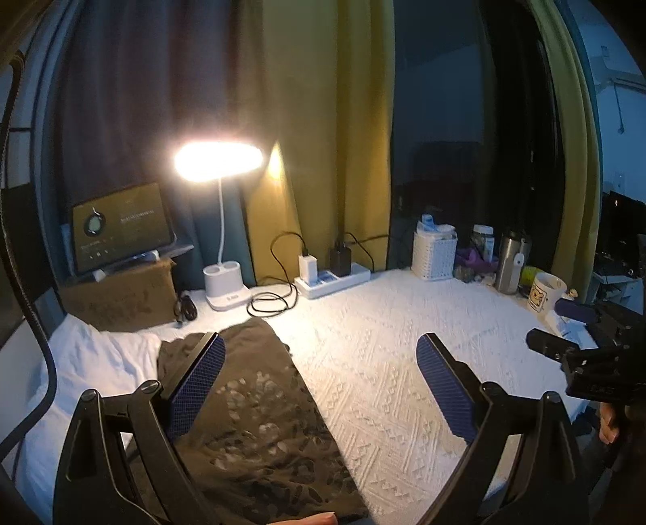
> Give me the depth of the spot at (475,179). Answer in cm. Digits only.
77.6
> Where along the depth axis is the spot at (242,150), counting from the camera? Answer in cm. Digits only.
41.5
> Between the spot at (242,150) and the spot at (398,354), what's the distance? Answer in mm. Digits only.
461
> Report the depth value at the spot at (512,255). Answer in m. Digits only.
0.461
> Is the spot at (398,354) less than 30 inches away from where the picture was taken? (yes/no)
yes
